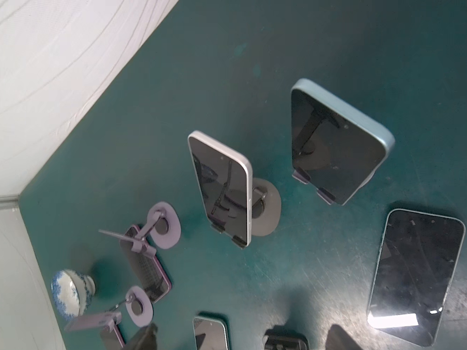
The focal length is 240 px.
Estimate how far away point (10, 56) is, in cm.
38.1
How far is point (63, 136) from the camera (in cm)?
59.9
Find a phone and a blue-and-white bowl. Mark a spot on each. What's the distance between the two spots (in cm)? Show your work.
Phone: at (422, 239), depth ~ 27.1 cm
Blue-and-white bowl: at (72, 285), depth ~ 54.6 cm
Offset in the image plane ~ 60.7 cm
Depth offset = 54.6 - 27.1 = 27.5 cm
Total distance = sqrt(offset in the image plane**2 + depth offset**2) = sqrt(60.7**2 + 27.5**2) = 66.6 cm
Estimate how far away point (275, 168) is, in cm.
35.0
